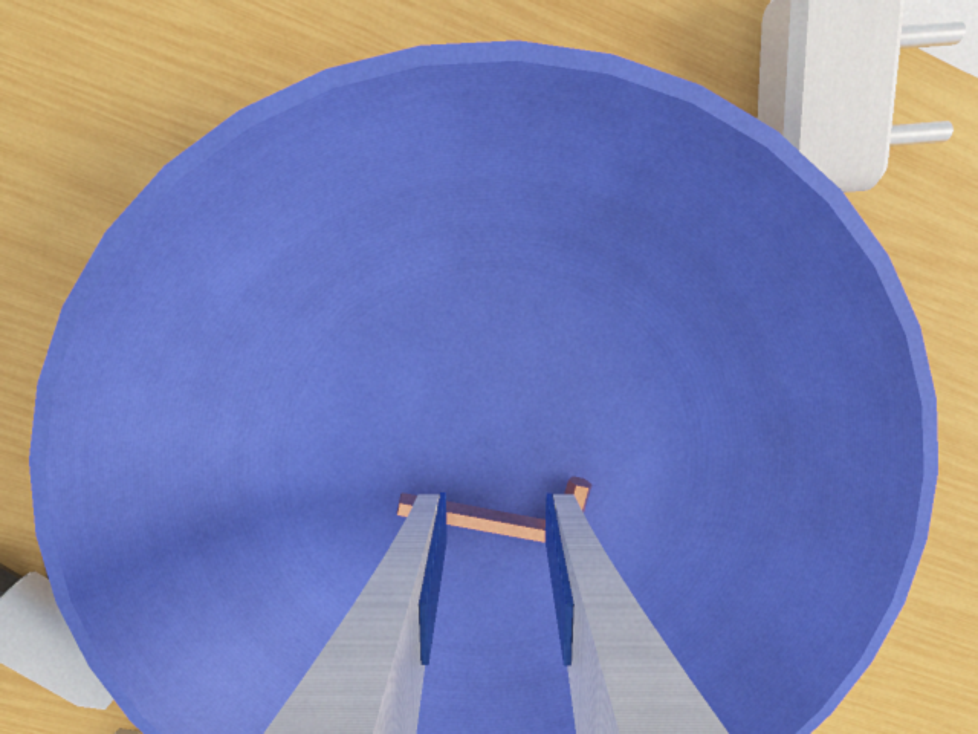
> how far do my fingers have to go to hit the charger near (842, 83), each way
Right: 6.8 cm, up: 9.4 cm, forward: 0.2 cm.
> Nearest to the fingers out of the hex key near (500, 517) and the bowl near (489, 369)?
The hex key.
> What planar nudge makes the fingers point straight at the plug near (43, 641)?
Left: 11.1 cm, down: 3.2 cm.
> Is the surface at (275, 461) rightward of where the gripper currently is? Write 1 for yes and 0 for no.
0
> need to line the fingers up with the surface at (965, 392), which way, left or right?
Right.
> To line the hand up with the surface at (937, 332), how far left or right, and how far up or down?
Right: 11.0 cm, up: 4.0 cm.
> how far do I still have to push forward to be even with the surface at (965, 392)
Approximately 2.1 cm.
